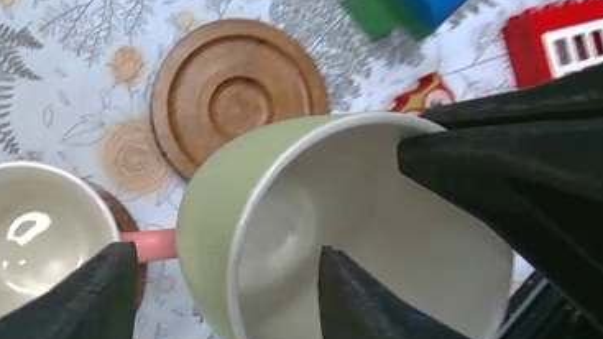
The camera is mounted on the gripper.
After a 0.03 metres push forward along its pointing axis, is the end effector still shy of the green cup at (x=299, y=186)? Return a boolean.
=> True
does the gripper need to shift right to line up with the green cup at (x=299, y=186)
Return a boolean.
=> True
